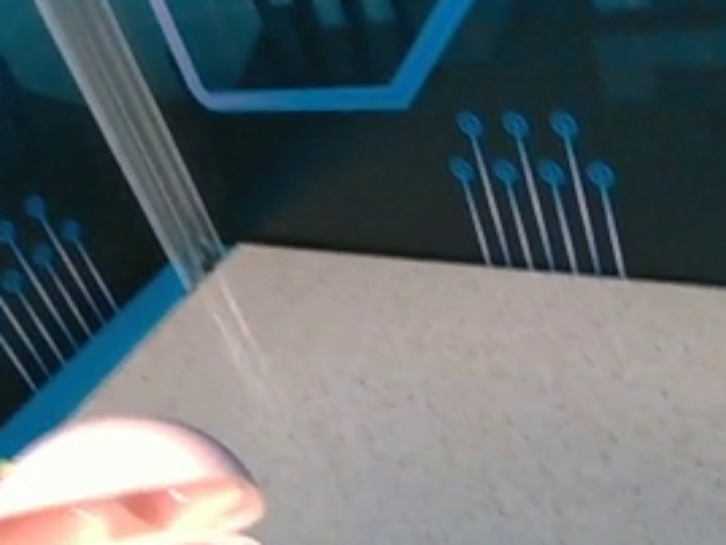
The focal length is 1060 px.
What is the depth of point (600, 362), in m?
0.697
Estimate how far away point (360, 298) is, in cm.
85.6
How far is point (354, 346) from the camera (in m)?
0.806
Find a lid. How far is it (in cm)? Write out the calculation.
Pixel: (98, 484)
Opposite edges: (104, 420), (120, 540)
Size in the image = sqrt((120 - 104)**2 + (540 - 420)**2) = 121 px
Actual size ~ 2.0 cm
Distance = focal length * actual size / size in the image = 1060 * 2.0 / 121 = 17.5 cm
